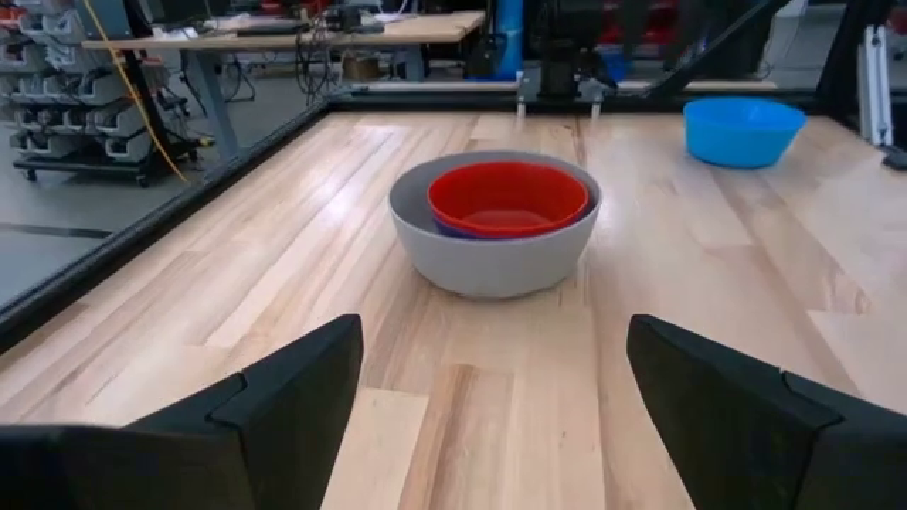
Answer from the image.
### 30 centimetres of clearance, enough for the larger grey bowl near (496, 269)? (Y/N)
Y

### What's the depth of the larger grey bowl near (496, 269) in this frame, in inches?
~11.8 inches

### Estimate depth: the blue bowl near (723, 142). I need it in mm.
~495 millimetres

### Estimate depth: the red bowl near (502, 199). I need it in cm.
~38.2 centimetres

